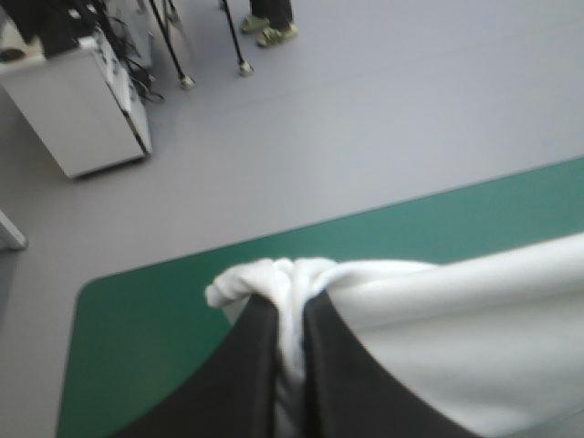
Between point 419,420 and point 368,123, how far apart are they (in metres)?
2.36

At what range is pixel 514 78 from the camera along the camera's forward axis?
241.2 centimetres

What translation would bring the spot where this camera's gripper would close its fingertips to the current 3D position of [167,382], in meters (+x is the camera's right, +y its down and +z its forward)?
(-0.163, 0.218, 0.489)

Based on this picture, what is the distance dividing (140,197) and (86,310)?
1.60 metres

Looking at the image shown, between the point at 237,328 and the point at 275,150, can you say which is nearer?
the point at 237,328

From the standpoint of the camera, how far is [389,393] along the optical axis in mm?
70

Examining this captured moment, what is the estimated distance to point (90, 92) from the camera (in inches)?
83.91

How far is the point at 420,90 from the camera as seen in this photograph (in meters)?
2.47

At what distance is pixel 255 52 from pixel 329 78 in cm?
66.5

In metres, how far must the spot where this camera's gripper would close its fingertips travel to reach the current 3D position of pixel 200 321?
0.58

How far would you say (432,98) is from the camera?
2411 mm

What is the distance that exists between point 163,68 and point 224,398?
10.868ft

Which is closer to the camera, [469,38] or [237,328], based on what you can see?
[237,328]

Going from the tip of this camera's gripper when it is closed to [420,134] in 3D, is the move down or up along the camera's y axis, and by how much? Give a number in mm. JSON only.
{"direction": "up", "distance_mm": 337}

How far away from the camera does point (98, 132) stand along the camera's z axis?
7.475 ft

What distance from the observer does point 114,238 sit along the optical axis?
207.2 centimetres

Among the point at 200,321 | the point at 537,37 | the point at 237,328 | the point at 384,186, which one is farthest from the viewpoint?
the point at 537,37

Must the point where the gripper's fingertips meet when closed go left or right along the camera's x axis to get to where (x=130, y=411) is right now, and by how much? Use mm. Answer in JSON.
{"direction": "left", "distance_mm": 205}

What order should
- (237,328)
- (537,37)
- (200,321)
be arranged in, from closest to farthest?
(237,328)
(200,321)
(537,37)

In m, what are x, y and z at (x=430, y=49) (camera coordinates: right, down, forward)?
(0.857, -0.889, 2.744)

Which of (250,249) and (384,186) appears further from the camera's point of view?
(384,186)

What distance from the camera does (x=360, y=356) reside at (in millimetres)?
82

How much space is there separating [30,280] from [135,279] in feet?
5.02

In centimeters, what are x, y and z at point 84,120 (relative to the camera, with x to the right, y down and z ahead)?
(-99.2, -36.9, 221.4)

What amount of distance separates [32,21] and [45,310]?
1213 millimetres

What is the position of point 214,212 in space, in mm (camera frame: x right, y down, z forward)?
(-340, 72, 2091)

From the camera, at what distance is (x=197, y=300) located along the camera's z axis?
27.14 inches
